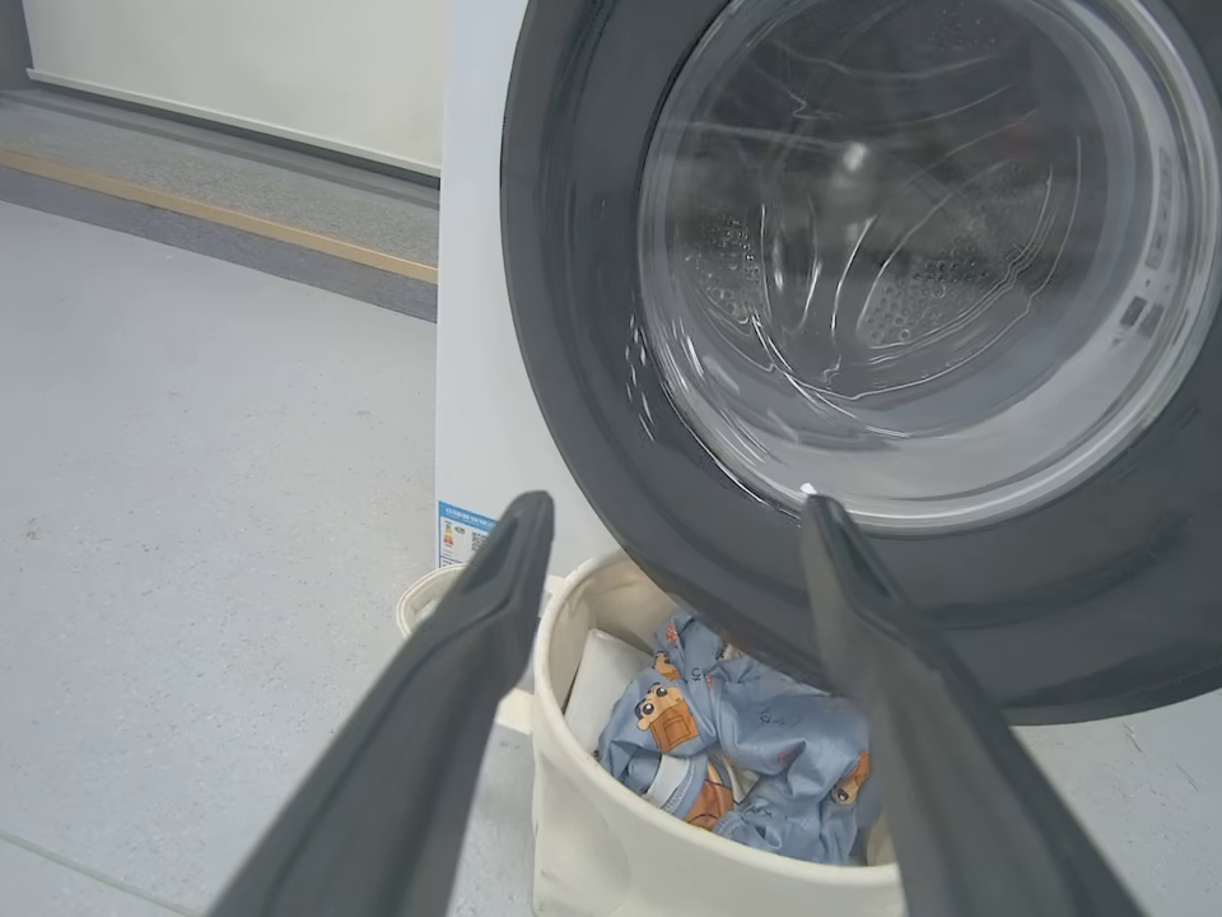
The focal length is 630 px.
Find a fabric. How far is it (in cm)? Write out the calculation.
Position in the image: (708, 711)
Edges: (629, 685), (871, 820)
Size in pixels = √((871 - 629)² + (820 - 685)²) = 277 px
Real size ≈ 19.3 cm
Depth = focal length · real size / size in pixels = 630 · 19.3 / 277 = 43.9 cm
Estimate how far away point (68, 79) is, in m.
1.356
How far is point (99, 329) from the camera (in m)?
0.989
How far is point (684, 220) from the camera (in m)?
0.438
